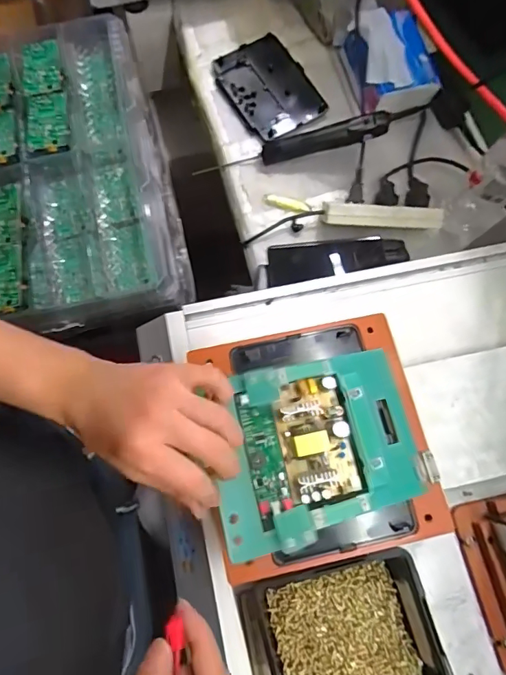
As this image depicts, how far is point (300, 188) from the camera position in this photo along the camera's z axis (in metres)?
0.701

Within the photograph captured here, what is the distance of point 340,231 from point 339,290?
19.2 cm

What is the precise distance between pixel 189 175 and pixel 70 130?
1.449ft

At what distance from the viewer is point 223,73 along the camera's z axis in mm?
723

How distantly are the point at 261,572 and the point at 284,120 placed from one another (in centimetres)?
63.4

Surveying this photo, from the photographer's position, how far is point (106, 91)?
69.5cm

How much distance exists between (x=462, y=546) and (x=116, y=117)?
733mm

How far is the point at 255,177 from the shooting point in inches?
27.69

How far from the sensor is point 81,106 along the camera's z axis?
2.236 ft

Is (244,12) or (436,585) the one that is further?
(244,12)

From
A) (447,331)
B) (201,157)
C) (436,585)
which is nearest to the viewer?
(436,585)

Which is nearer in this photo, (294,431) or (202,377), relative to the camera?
(202,377)

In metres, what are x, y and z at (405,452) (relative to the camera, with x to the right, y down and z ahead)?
(0.131, 0.099, 0.415)

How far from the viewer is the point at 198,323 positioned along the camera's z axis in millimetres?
498

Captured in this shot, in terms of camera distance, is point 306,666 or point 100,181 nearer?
point 306,666

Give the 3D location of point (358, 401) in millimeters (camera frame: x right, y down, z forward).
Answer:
(92, 55, 411)

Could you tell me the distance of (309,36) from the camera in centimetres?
74.5

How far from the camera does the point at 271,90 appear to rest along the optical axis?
28.24 inches

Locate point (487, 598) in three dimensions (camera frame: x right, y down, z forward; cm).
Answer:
(21.6, 24.0, 46.1)

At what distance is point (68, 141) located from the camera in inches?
25.47

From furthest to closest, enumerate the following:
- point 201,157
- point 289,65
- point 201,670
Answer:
point 201,157
point 289,65
point 201,670

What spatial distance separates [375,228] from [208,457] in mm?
471

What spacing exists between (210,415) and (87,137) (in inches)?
21.68
